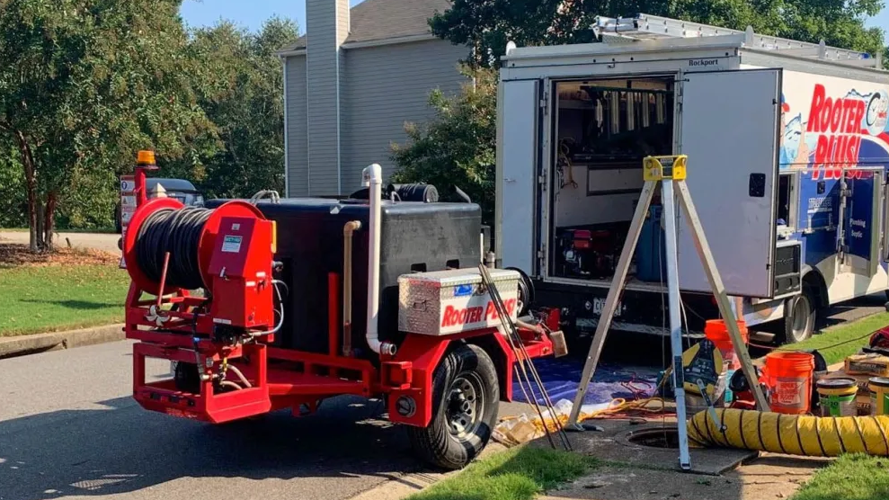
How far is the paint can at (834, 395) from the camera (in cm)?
832.0
